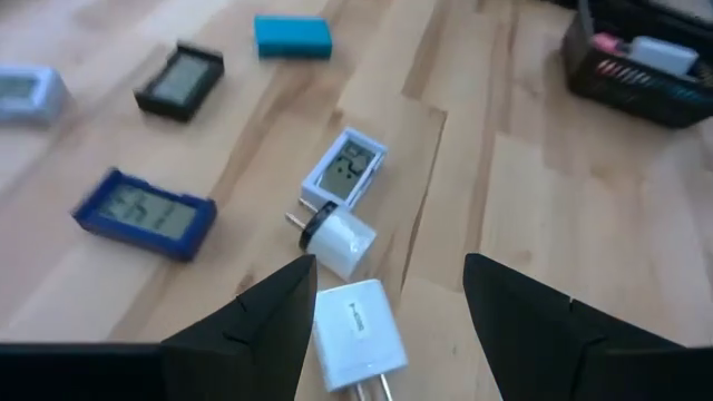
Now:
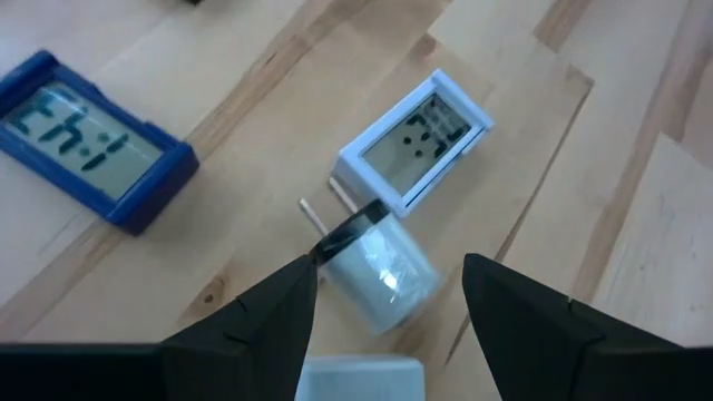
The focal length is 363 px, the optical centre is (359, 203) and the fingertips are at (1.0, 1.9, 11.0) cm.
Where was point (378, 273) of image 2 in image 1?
[342, 238]
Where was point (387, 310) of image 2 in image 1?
[351, 256]
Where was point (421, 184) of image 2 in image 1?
[355, 191]
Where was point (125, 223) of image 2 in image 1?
[184, 252]
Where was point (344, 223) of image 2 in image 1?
[313, 217]
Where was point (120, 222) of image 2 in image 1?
[182, 252]
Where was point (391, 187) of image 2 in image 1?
[337, 196]
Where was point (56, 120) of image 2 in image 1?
[129, 205]
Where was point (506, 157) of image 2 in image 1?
[404, 167]
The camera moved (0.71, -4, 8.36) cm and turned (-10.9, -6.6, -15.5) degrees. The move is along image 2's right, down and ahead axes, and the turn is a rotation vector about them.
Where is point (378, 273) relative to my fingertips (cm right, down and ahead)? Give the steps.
Same point in image 1: (342, 238)
Lens distortion: small
Corrected for the turn = (342, 238) rotated by (10.9, 6.6, 15.5) degrees = (384, 169)
Parallax in y = 169 − 273 = -104 px
Pixels from centre = 169 − 203 = -34 px
Depth = (focal length × move down − pixels from centre × move ahead) / parallax = (363 × (-4) − (-34) × 8.36) / (-104) = (-1452 − (-284.24)) / (-104) = -1167.76 / (-104) = 11.2 cm
Right of the camera = (x − centre x) × depth / focal length = (378 − 359) × 11.2 / 363 = 0.6 cm
Down from the camera = (y − centre y) × depth / focal length = (273 − 203) × 11.2 / 363 = 2.2 cm
Offset = (right, down, depth) − fingertips = (0.6, 2.2, 11.2) − (1.0, 1.9, 11.0) = (-0.4, 0.3, 0.2) cm
Would closing now pinch that exact spot? yes
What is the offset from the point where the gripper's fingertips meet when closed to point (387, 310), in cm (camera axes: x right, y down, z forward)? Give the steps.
Same point in image 1: (351, 256)
Lens distortion: small
Corrected for the turn = (351, 256) rotated by (10.9, 6.6, 15.5) degrees = (388, 189)
Parallax in y = 189 − 310 = -121 px
Pixels from centre = 189 − 203 = -14 px
Depth = (focal length × move down − pixels from centre × move ahead) / parallax = (363 × (-4) − (-14) × 8.36) / (-121) = (-1452 − (-117.04)) / (-121) = -1334.96 / (-121) = 11.0 cm
Right of the camera = (x − centre x) × depth / focal length = (387 − 359) × 11.0 / 363 = 0.8 cm
Down from the camera = (y − centre y) × depth / focal length = (310 − 203) × 11.0 / 363 = 3.2 cm
Offset = (right, down, depth) − fingertips = (0.8, 3.2, 11.0) − (1.0, 1.9, 11.0) = (-0.2, 1.3, 0.0) cm
Would closing now pinch that exact spot? maybe
